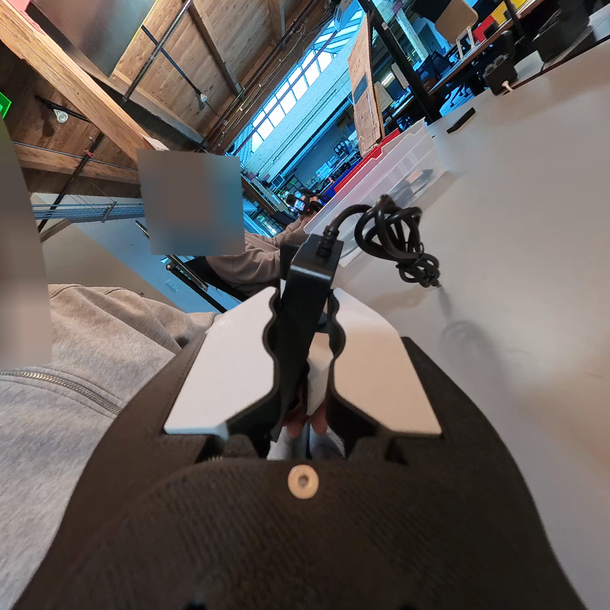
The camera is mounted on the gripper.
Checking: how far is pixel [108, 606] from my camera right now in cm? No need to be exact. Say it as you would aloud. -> Four centimetres.
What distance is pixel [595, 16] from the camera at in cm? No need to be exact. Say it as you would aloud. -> Forty-eight centimetres.
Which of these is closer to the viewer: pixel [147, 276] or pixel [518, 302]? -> Pixel [518, 302].
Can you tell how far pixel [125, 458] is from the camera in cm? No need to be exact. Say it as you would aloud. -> Six centimetres.
